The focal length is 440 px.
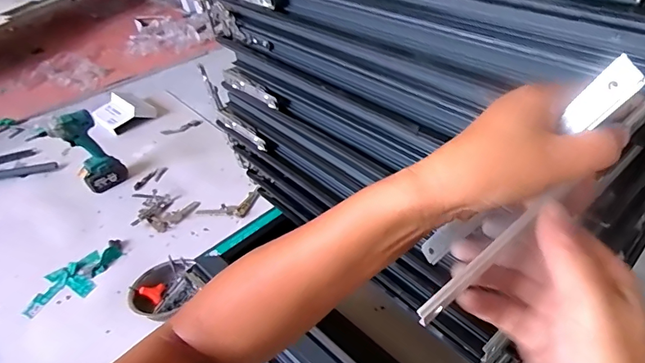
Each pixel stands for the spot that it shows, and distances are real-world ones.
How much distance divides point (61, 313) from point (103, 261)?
0.539 ft

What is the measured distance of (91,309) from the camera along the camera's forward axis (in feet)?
3.895

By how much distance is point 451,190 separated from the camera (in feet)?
0.771

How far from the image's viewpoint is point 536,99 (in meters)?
0.238

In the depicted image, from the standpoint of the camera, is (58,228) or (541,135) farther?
(58,228)

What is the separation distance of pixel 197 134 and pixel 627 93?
1631 millimetres

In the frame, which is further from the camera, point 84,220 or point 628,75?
point 84,220

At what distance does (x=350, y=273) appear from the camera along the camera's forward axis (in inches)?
11.08

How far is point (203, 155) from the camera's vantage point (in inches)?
62.23

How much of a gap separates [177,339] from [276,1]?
1.313 ft

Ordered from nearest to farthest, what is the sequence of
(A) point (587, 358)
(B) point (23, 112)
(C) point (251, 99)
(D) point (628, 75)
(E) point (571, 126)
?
(A) point (587, 358) < (D) point (628, 75) < (E) point (571, 126) < (C) point (251, 99) < (B) point (23, 112)

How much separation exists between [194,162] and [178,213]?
0.841 ft

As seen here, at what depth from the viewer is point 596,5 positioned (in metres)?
0.268

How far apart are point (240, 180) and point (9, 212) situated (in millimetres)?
784

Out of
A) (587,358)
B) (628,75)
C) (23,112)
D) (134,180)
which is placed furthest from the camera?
(23,112)

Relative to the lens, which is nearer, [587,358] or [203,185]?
[587,358]

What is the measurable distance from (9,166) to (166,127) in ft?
1.857

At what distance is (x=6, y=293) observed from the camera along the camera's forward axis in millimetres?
1218

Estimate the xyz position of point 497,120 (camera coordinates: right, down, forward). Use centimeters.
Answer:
(10.0, -3.5, 24.1)

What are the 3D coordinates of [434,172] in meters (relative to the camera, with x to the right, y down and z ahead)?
(0.064, -0.005, 0.240)

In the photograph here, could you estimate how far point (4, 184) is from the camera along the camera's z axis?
166.3cm

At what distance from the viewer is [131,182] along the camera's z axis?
1541 mm

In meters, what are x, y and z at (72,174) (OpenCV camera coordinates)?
(-0.890, -0.021, 1.675)
